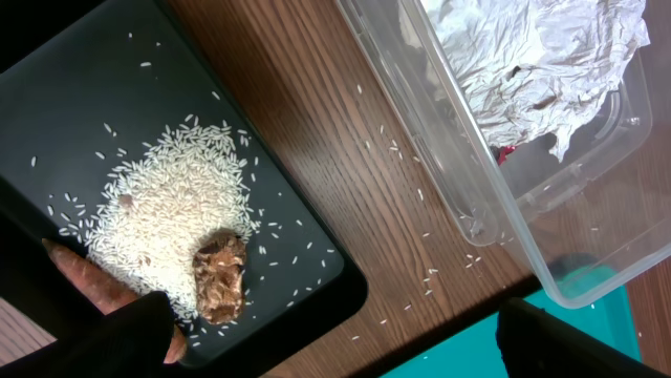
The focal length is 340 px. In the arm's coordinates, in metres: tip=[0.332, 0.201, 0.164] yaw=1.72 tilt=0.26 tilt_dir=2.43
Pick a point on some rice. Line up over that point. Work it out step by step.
Rice: pixel (178, 200)
Spot straight below the gripper: (291, 171)
Error right in the image: about -0.080 m
Error up in the image: about -0.017 m
Image right, in the arm's axes = (cos(yaw), sin(yaw)) = (cos(1.72), sin(1.72)) = (-0.149, 0.989)
Image up, in the arm's axes = (-sin(yaw), cos(yaw)) = (-0.989, -0.149)
Move = error right * image right + error up * image up = -0.080 * (-0.149, 0.989) + (-0.017) * (-0.989, -0.149) = (0.029, -0.077) m
New position = tip + move = (0.332, 0.201) + (0.029, -0.077) = (0.361, 0.124) m
Distance to move = sqrt(0.029^2 + (-0.077)^2) = 0.082 m
Lined up before moving (within 0.02 m)? 0.082 >= 0.02, so no
